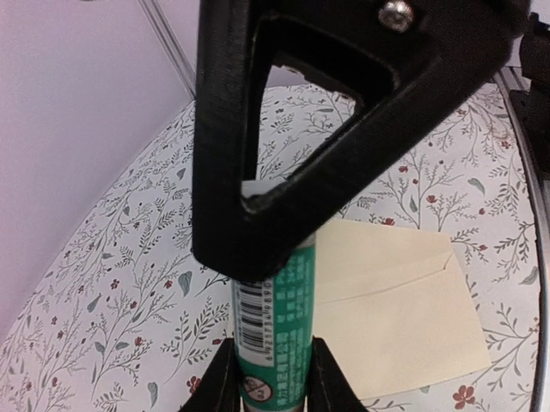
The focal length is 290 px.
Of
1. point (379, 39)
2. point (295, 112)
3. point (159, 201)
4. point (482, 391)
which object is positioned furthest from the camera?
point (295, 112)

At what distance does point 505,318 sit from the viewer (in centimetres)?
17.3

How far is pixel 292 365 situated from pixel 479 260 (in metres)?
0.231

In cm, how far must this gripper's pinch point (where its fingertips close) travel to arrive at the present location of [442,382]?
16.6

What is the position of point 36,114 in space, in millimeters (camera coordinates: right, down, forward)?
(-460, -170, 425)

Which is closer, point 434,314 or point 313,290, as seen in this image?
point 313,290

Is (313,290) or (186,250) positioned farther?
(186,250)

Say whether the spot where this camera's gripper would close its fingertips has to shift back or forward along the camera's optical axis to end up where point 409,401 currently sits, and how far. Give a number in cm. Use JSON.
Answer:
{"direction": "forward", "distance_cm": 7.1}

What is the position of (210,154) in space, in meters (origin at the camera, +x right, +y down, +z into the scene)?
(-0.012, -0.009, 0.055)

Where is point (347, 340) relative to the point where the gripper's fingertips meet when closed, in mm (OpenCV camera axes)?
(61, 61, 122)

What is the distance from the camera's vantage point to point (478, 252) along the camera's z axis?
22.1 centimetres

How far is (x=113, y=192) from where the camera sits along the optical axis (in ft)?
1.778

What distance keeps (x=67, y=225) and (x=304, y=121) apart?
512mm

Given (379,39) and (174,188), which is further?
(174,188)

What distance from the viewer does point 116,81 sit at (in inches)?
22.44

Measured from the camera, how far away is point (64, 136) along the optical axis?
0.484 metres

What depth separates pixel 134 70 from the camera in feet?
1.991

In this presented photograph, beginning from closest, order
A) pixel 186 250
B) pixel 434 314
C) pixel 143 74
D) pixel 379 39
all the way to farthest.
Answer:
pixel 379 39, pixel 434 314, pixel 186 250, pixel 143 74

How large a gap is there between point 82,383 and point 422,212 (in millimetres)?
436

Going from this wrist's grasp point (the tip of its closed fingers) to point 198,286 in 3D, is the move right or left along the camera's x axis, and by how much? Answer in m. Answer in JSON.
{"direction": "left", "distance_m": 0.082}

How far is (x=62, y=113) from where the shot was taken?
1.553 feet

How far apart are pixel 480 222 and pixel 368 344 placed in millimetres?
162

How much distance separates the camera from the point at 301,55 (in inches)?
2.69

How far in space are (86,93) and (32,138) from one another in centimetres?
15.5

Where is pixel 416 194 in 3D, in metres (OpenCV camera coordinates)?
(0.155, -0.008, 0.292)

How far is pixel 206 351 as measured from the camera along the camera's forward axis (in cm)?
25.0

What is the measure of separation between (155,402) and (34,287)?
0.410 m
